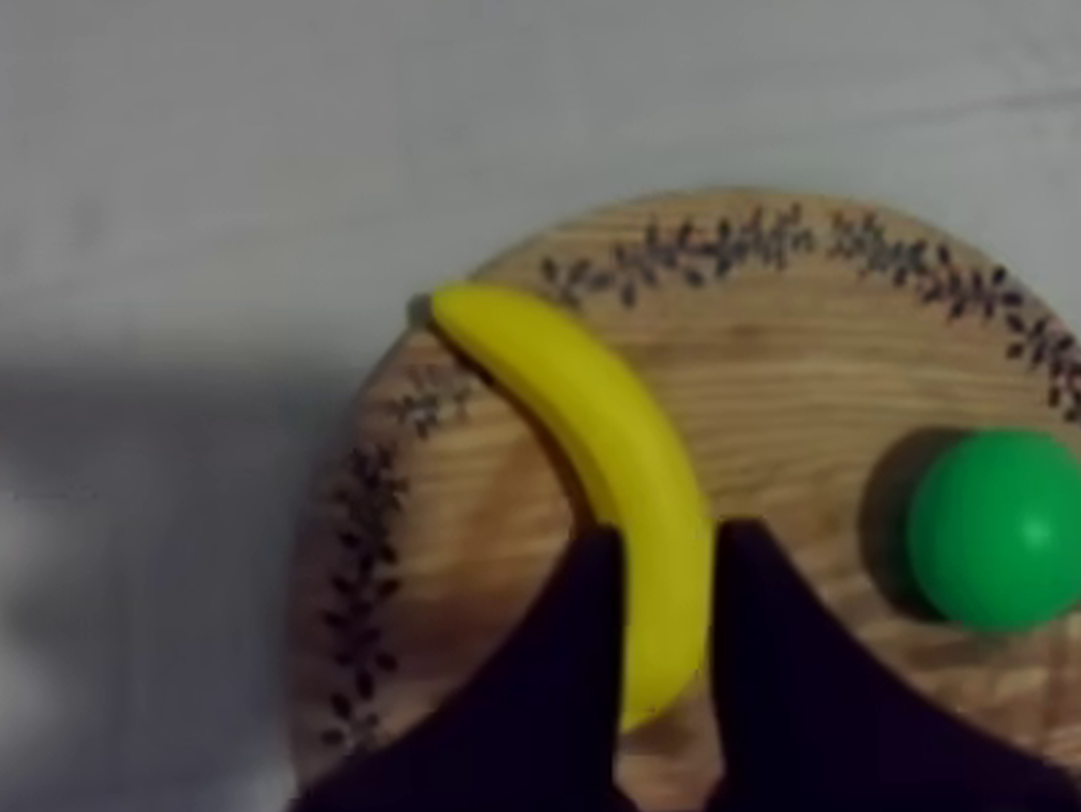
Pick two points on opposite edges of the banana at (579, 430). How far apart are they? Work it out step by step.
Physical size ~ 12.9 cm
Edges: (515, 289), (693, 676)
Size in pixels = sqrt((693 - 515)**2 + (676 - 289)**2) = 426 px
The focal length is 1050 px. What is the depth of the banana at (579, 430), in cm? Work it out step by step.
Distance = focal length * physical size / size in pixels = 1050 * 12.9 / 426 = 31.8 cm
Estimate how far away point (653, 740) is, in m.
0.328
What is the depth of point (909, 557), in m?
0.341
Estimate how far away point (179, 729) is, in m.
0.301
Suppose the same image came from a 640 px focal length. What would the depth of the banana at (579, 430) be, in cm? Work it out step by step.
Distance = focal length * physical size / size in pixels = 640 * 12.9 / 426 = 19.4 cm
